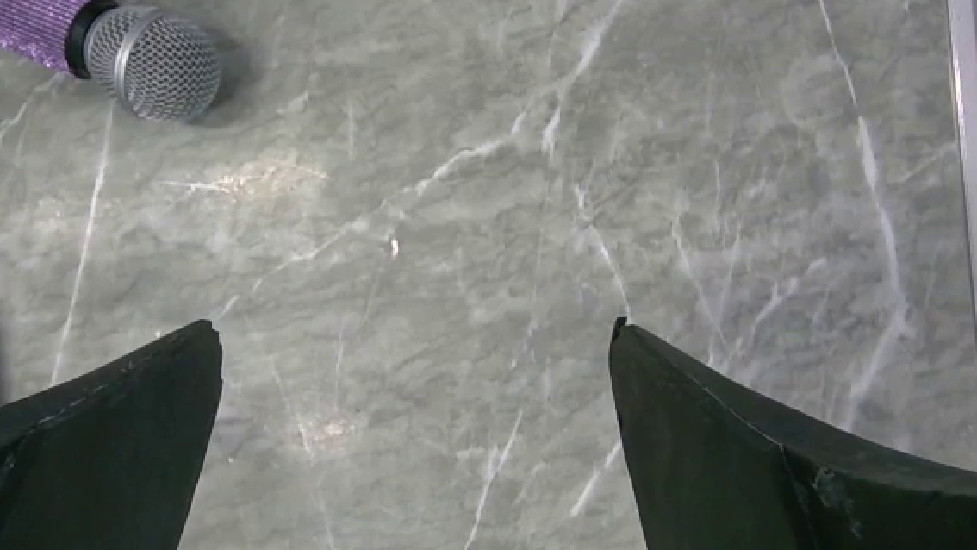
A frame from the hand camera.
Assuming grippers parked at each side edge of the image and the closer one picks things up, will the right gripper pick up the purple microphone @ (152,57)?
Answer:
no
Sideways bump of the purple glittery stick @ (14,6) with the gripper: trailing edge is left or right, camera view?
Answer:
right
